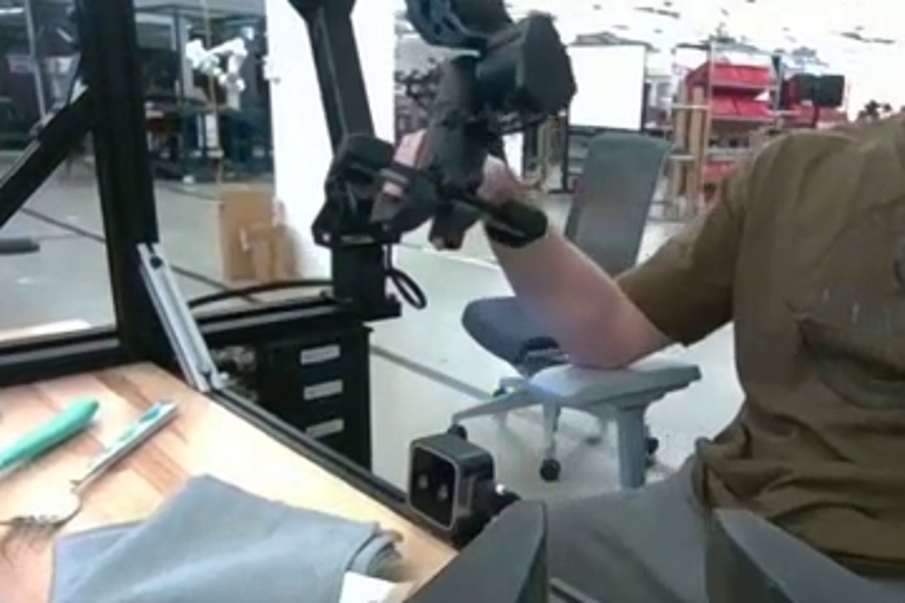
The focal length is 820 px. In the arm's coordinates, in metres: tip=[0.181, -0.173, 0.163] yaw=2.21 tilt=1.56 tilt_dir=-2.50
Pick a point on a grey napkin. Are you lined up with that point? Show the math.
Grey napkin: at (222, 574)
Spot straight below the gripper: below the image
Offset right in the image ≈ -0.165 m
Offset up in the image ≈ 0.250 m
Image right, in the arm's axes = (cos(yaw), sin(yaw)) = (cos(2.21), sin(2.21)) = (-0.597, 0.803)
Image up, in the arm's axes = (-sin(yaw), cos(yaw)) = (-0.803, -0.597)
Move = offset right × image right + offset up × image up = -0.165 × (-0.597, 0.803) + 0.250 × (-0.803, -0.597) = (-0.102, -0.282) m
Target = tip + move = (0.181, -0.173) + (-0.102, -0.282) = (0.079, -0.455) m
Length of the move = √((-0.102)² + (-0.282)²) = 0.300 m
Lined up (within 0.02 m)? 0.300 ≥ 0.02, so no
